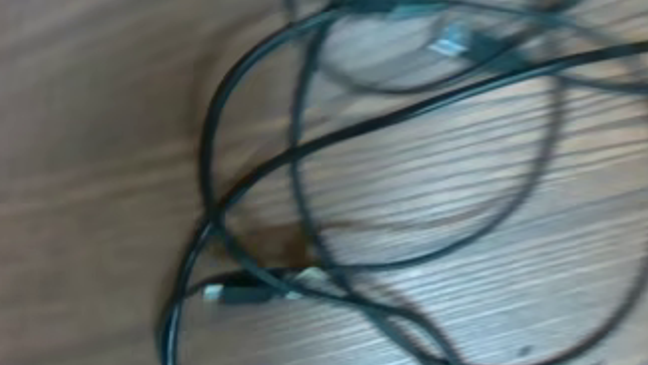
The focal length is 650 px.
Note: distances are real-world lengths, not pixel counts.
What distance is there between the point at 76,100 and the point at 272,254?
9.8cm

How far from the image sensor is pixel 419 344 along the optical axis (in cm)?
30.4

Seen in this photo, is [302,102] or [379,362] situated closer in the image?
[302,102]

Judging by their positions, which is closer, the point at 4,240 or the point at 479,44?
the point at 479,44

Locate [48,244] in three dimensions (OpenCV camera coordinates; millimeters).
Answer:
(-110, 25, 290)

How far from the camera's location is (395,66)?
0.27m

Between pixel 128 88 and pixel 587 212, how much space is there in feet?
0.67

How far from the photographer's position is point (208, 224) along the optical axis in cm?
28.7

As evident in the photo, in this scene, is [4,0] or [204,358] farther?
[204,358]

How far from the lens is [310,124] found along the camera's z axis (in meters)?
0.28

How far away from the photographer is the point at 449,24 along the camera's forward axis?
0.26 meters

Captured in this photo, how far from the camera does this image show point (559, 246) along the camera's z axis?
0.29 meters

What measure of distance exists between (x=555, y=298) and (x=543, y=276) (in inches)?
0.54

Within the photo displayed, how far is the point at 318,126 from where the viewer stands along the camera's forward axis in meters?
0.28

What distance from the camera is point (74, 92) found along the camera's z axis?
273 millimetres

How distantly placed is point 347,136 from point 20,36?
0.418ft

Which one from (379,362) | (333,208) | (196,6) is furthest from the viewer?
(379,362)

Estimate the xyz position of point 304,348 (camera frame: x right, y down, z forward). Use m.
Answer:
(-0.008, 0.076, 0.304)

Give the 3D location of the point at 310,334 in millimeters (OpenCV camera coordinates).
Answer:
(-5, 69, 302)

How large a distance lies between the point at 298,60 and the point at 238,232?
0.254ft

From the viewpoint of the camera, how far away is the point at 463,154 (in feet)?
0.91

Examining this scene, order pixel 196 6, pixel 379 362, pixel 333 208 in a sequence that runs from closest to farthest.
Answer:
pixel 196 6
pixel 333 208
pixel 379 362
